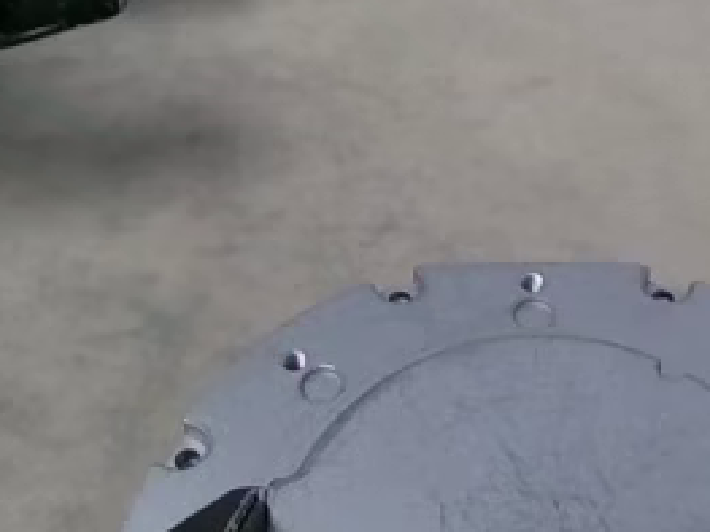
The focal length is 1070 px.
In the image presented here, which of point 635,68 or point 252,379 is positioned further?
point 635,68

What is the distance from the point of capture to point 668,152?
17.4 cm

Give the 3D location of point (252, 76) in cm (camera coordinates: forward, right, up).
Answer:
(19.5, -1.8, 3.3)

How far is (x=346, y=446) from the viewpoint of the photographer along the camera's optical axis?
4.17 inches

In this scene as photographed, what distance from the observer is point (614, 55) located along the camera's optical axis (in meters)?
0.191

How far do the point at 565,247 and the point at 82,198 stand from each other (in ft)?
0.257

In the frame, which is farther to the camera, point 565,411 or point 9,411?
point 9,411

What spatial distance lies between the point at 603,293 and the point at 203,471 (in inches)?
1.88

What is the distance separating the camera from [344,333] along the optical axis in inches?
4.64

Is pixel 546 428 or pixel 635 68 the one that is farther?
pixel 635 68

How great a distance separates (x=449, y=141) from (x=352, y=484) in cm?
8.9

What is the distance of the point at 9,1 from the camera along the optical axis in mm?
149

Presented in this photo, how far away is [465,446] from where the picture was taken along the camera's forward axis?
104 millimetres

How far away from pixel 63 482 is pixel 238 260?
1.71 inches

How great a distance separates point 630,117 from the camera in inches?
7.09

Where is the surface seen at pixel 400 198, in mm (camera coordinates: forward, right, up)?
(172, 8, 11)

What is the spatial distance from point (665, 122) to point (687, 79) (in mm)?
12

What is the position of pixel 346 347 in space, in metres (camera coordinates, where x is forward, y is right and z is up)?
(0.116, -0.001, -0.009)

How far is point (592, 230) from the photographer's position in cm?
16.4

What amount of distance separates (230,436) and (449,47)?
0.107 meters

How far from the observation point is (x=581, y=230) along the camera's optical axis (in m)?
0.165
